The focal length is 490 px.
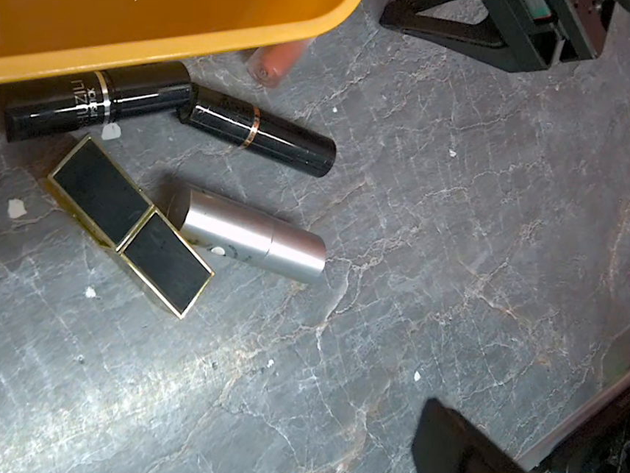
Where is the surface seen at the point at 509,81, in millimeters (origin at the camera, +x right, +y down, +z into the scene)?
(128, -103, 374)

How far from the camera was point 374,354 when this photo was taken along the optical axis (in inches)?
11.68

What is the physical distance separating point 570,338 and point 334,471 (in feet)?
0.72

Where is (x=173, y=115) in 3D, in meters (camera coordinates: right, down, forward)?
(-0.063, -0.051, 0.211)

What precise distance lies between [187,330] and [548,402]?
0.28 meters

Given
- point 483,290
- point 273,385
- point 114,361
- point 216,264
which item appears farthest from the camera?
point 483,290

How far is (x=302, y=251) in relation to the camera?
0.23m

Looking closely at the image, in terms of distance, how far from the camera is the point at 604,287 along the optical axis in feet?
1.48

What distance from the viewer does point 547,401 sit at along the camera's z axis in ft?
1.32

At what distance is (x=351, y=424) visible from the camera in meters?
0.29

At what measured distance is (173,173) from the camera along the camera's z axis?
21.3cm

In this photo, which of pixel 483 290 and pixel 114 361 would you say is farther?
pixel 483 290

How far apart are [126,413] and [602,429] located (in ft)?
1.14

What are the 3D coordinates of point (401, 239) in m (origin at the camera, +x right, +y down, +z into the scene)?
(0.045, -0.001, 0.309)

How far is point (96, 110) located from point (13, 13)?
49 millimetres

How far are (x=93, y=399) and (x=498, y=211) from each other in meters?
0.28

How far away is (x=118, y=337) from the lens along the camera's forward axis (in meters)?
0.20

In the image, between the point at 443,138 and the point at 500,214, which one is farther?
the point at 500,214

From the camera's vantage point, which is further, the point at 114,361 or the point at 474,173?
the point at 474,173

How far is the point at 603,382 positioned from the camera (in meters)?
0.45

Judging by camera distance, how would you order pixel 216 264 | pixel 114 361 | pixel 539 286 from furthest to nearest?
pixel 539 286 → pixel 216 264 → pixel 114 361

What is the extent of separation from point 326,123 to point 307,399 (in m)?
0.13

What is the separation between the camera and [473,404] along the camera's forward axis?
0.35 metres
